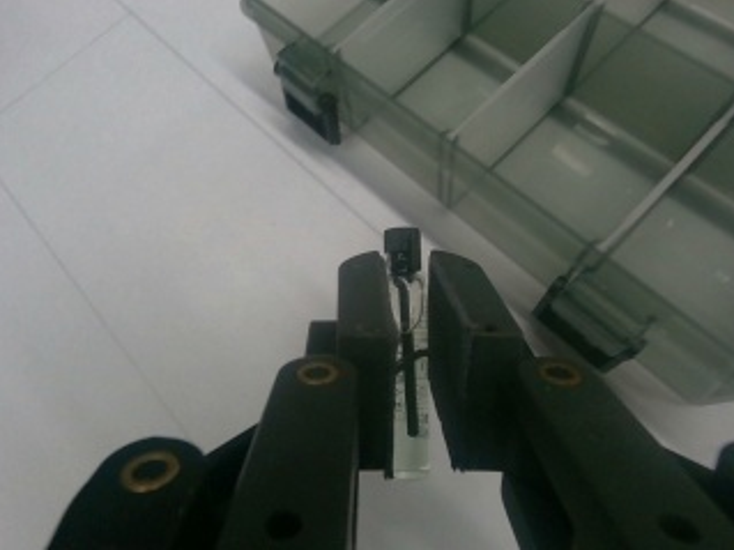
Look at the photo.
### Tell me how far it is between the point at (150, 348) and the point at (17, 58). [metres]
0.164m

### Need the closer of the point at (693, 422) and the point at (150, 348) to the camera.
The point at (693, 422)

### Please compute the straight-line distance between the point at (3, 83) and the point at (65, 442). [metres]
0.169m

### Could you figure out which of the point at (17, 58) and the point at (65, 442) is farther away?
The point at (17, 58)

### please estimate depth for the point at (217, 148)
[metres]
0.196m

